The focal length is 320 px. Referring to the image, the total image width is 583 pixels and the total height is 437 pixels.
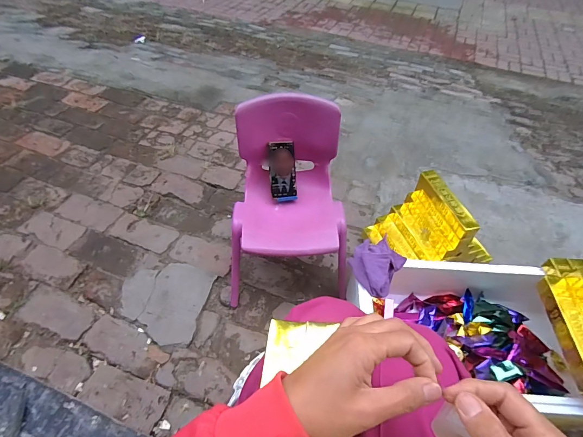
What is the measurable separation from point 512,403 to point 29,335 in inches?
43.57

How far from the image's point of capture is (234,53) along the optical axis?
7.098ft

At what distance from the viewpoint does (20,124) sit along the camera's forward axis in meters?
1.40

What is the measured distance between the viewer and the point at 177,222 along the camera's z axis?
3.788ft

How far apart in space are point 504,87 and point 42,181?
264.0 centimetres

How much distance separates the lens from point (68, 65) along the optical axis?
171.6 centimetres

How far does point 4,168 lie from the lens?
1.24 metres

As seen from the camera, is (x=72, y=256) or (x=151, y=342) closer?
(x=151, y=342)

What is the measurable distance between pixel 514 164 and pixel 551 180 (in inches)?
5.67

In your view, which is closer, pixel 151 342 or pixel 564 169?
pixel 151 342

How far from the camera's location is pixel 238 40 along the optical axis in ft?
7.65

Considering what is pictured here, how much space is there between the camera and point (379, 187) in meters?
1.24

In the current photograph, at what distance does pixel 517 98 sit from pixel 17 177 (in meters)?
2.60

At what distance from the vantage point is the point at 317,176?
0.94 m

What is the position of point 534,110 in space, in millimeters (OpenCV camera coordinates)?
(1384, -615, 1846)

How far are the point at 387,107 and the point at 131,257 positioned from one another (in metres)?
1.41

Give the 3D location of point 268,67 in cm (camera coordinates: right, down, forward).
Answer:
(-14.0, -91.9, 197.5)

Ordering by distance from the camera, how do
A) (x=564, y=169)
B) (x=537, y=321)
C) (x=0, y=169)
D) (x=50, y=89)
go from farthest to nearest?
(x=50, y=89) > (x=564, y=169) > (x=0, y=169) > (x=537, y=321)

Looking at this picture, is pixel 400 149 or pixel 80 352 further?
pixel 400 149

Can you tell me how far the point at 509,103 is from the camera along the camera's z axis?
75.10 inches

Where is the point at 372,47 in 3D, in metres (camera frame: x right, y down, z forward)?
(0.622, -1.317, 2.505)

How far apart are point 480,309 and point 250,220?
630 mm

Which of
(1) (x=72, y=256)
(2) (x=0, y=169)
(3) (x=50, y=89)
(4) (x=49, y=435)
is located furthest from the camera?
(3) (x=50, y=89)
